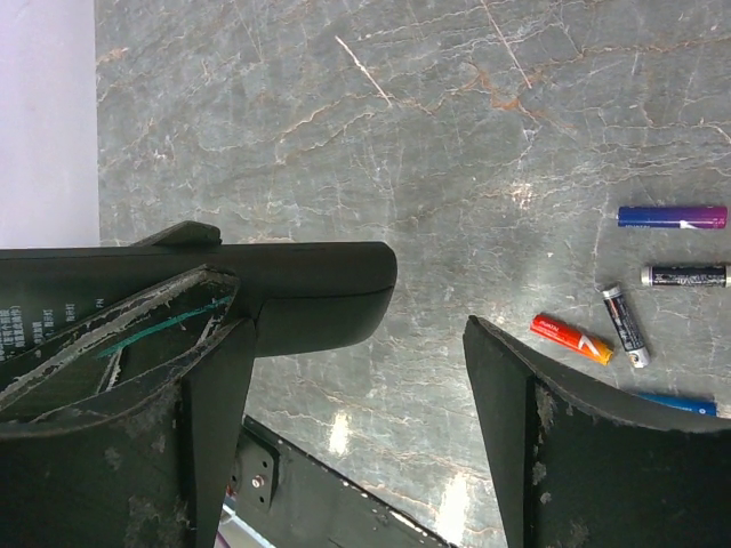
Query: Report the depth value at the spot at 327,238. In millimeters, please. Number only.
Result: 340
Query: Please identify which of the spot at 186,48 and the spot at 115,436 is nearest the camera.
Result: spot at 115,436
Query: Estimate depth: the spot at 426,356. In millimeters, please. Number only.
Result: 305
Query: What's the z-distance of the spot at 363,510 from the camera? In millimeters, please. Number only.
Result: 358
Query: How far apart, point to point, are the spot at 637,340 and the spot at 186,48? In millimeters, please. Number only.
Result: 423
